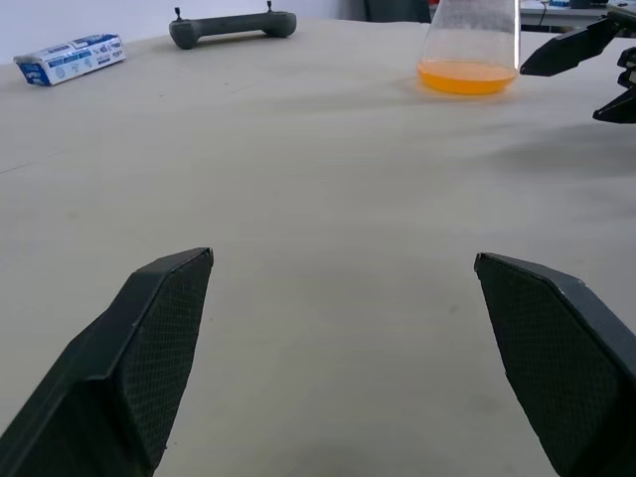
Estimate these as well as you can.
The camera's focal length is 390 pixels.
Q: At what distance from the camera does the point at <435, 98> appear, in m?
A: Approximately 0.404 metres
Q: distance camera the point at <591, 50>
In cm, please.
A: Approximately 29.7 centimetres
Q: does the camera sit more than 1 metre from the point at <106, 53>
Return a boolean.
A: False
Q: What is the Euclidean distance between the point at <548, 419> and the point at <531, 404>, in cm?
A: Approximately 0.5 centimetres
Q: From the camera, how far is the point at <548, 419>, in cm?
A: Approximately 7.1 centimetres
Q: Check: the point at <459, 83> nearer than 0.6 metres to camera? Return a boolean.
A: True
